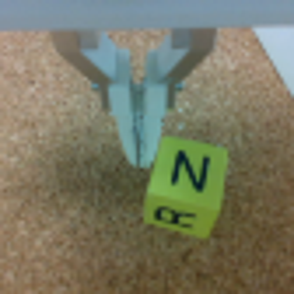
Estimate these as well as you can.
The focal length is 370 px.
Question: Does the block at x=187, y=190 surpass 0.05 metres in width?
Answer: no

